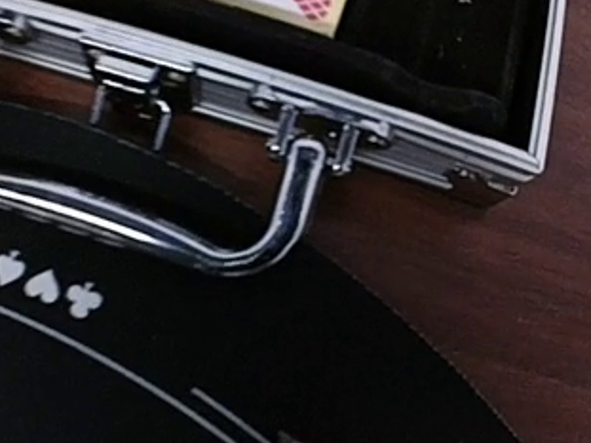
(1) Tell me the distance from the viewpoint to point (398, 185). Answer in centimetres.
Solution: In camera coordinates, point (398, 185) has a depth of 17.8 centimetres.
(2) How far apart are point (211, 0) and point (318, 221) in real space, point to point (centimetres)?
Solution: Between point (211, 0) and point (318, 221), the distance is 6.4 centimetres.
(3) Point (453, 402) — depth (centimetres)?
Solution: The camera depth at point (453, 402) is 15.9 centimetres.
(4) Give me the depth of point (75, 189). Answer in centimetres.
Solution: In this image, the depth of point (75, 189) is roughly 15.2 centimetres.
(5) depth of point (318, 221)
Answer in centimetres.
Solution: The range from the camera to point (318, 221) is 17.2 centimetres.
